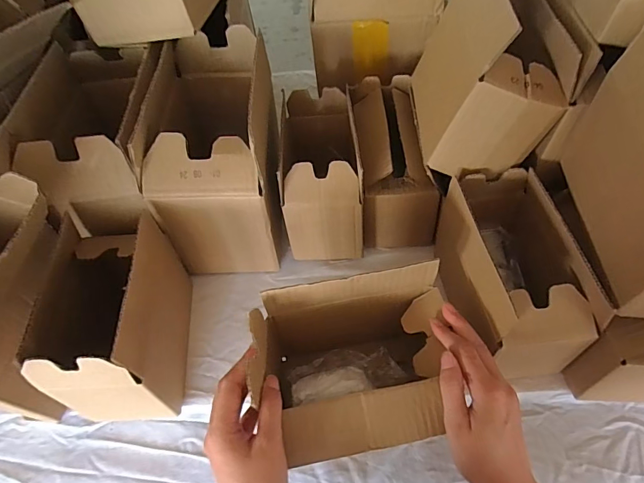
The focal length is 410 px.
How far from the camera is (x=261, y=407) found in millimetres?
336

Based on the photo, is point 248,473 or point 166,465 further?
point 166,465

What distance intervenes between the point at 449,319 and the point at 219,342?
287mm

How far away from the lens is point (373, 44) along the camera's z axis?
584 mm

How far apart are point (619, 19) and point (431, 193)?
0.768ft

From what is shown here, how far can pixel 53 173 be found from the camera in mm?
442

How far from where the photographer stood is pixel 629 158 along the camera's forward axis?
0.301 metres

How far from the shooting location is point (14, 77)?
473 millimetres

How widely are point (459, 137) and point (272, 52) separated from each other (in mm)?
2224

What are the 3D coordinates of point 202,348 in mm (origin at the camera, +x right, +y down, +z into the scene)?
(-148, 134, 512)

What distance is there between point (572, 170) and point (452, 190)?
115mm

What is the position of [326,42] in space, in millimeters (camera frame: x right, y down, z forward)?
(7, -287, 585)

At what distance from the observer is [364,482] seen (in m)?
0.416

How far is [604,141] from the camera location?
334mm

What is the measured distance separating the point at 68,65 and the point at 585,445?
76.4cm

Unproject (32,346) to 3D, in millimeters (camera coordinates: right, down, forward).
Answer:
(-256, 93, 369)

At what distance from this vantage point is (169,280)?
1.566ft

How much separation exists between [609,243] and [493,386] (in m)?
0.159

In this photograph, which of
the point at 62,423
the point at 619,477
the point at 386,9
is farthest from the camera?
the point at 386,9

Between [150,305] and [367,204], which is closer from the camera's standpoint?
[150,305]

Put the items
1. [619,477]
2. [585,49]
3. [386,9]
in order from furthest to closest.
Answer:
[386,9] > [619,477] > [585,49]

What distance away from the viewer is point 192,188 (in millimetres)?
445

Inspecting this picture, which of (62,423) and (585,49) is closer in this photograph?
(585,49)
